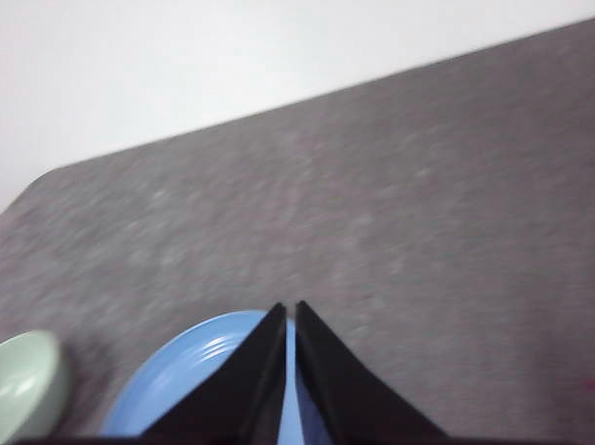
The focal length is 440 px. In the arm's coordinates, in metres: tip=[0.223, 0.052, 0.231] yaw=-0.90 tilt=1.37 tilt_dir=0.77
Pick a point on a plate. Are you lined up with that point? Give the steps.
Plate: at (187, 370)
Where the gripper would land if it went straight down: below the image
Error right in the image: about -0.185 m
Error up in the image: about 0.162 m
Image right, in the arm's axes = (cos(yaw), sin(yaw)) = (cos(-0.90), sin(-0.90)) = (0.622, -0.783)
Image up, in the arm's axes = (-sin(yaw), cos(yaw)) = (0.783, 0.622)
Move = error right * image right + error up * image up = -0.185 * (0.622, -0.783) + 0.162 * (0.783, 0.622) = (0.012, 0.246) m
New position = tip + move = (0.223, 0.052) + (0.012, 0.246) = (0.235, 0.298) m
Length of the move = sqrt(0.012^2 + 0.246^2) = 0.246 m
Lined up (within 0.02 m)? 0.246 >= 0.02, so no
